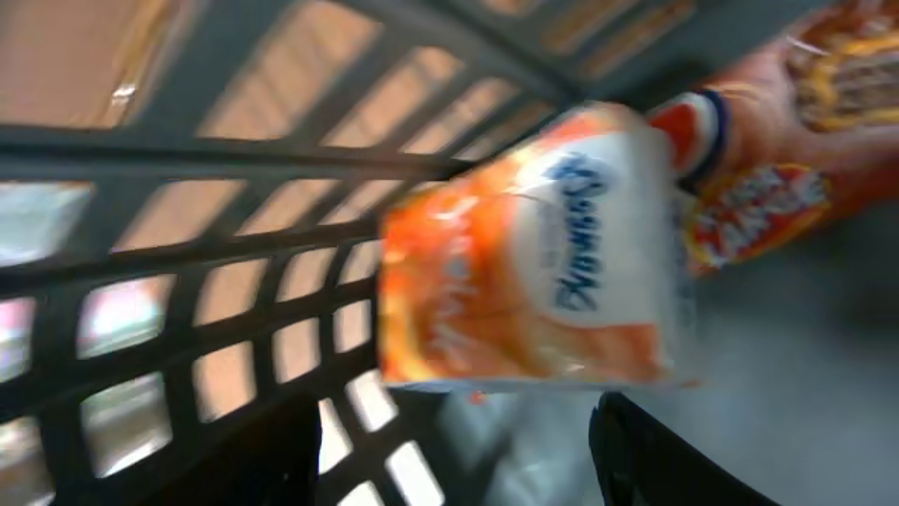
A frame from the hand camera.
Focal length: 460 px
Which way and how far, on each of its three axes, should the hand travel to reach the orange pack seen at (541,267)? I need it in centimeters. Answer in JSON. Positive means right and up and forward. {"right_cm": 1.8, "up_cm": 3.1, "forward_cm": 0.7}
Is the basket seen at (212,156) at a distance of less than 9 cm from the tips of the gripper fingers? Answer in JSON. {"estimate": true}
